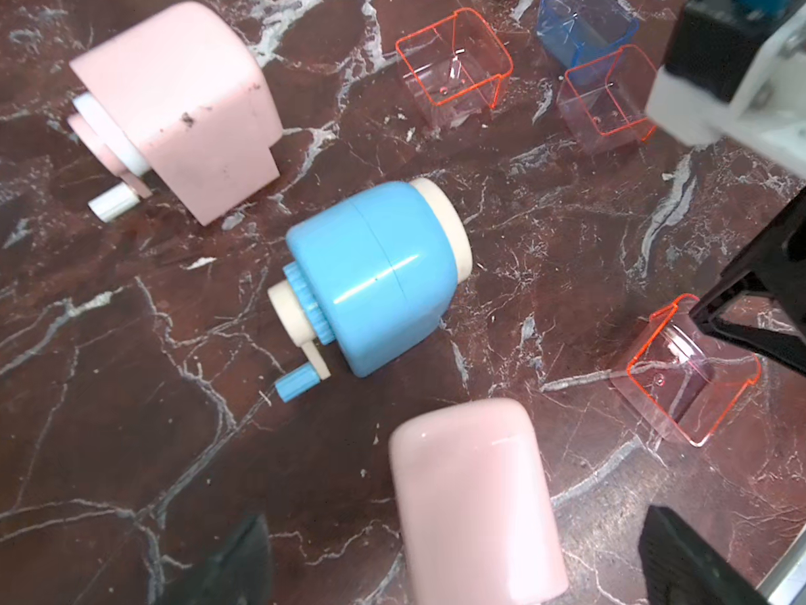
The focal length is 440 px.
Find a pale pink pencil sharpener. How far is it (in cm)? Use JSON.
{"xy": [175, 115], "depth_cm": 21.2}
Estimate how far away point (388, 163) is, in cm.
30.8
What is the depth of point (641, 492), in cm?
27.5
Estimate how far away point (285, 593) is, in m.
0.234
